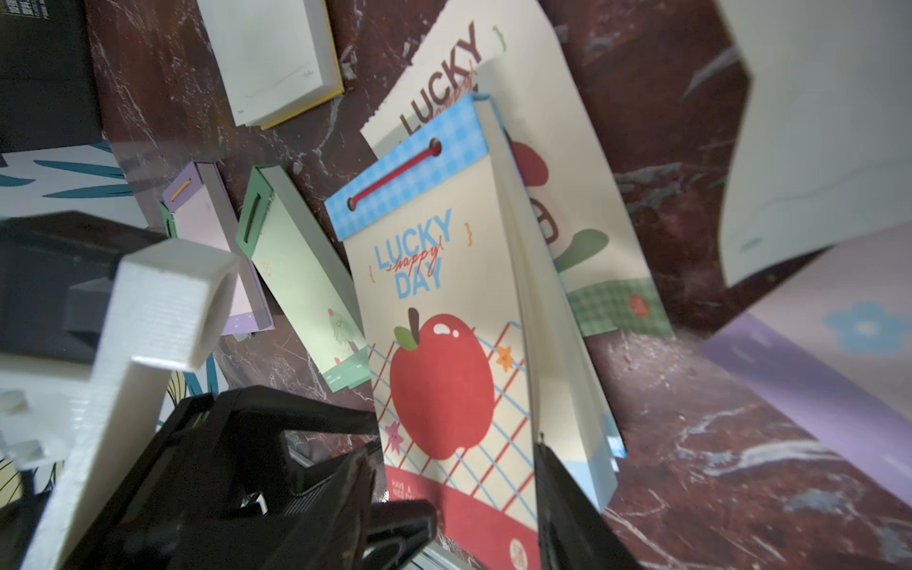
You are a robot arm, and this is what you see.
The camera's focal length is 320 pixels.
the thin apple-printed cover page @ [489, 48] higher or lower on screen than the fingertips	higher
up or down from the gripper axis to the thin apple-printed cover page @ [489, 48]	up
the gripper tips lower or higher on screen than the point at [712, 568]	higher
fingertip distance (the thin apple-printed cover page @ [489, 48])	126 millimetres
